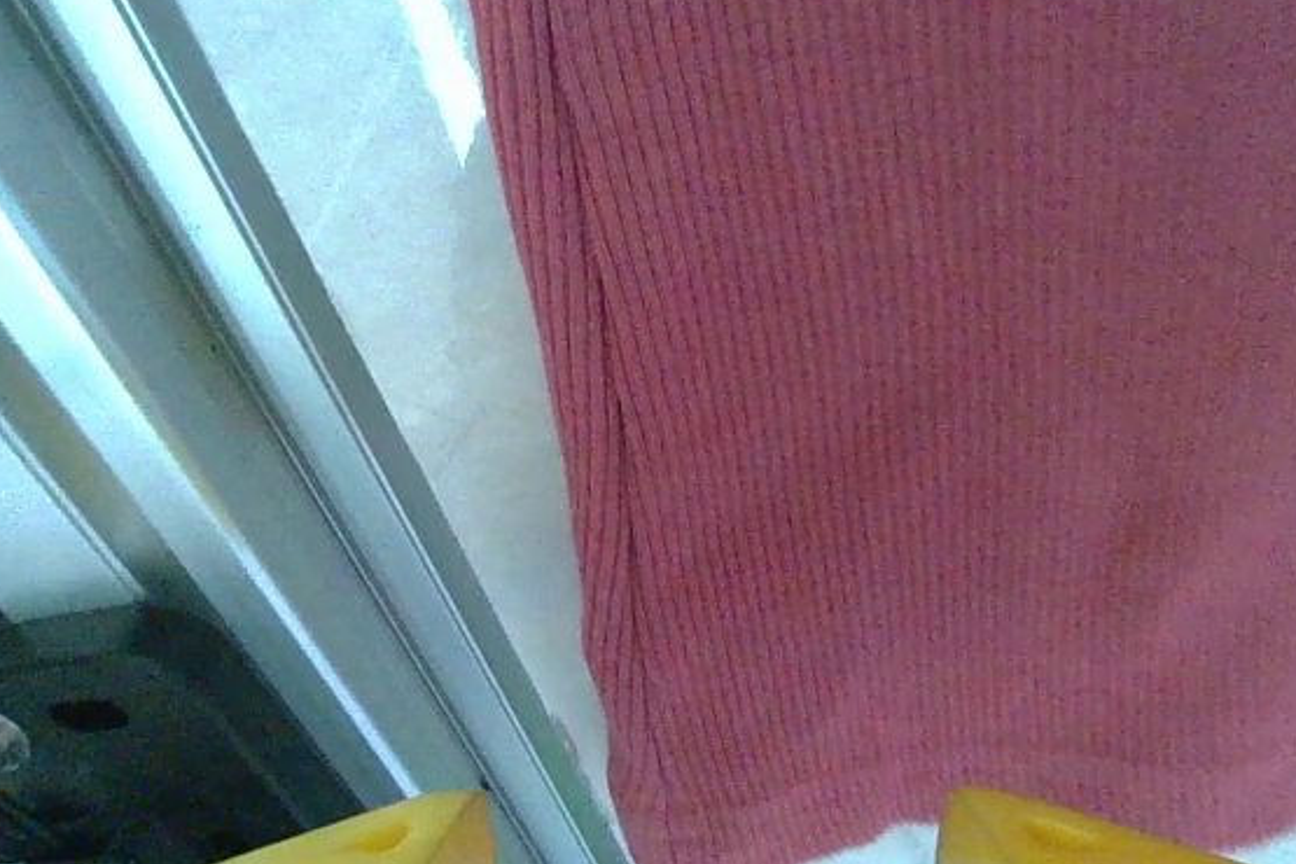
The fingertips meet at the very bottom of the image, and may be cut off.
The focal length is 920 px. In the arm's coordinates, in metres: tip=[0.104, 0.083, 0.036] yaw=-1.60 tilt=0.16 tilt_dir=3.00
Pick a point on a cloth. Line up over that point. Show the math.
Cloth: pixel (993, 281)
Going straight down, the gripper lands at: (715, 636)
Offset right in the picture ≈ 0.026 m
Offset up in the picture ≈ 0.048 m
Picture right, in the arm's axes = (cos(yaw), sin(yaw)) = (cos(-1.60), sin(-1.60)) = (-0.029, -1.000)
Picture up, in the arm's axes = (-sin(yaw), cos(yaw)) = (1.000, -0.029)
Move = offset right · picture right + offset up · picture up = 0.026 · (-0.029, -1.000) + 0.048 · (1.000, -0.029) = (0.047, -0.027) m
Goal = tip + move = (0.104, 0.083) + (0.047, -0.027) = (0.151, 0.056) m
Length of the move = √(0.047² + (-0.027)²) = 0.054 m
Lined up before moving (within 0.02 m)? 0.054 ≥ 0.02, so no
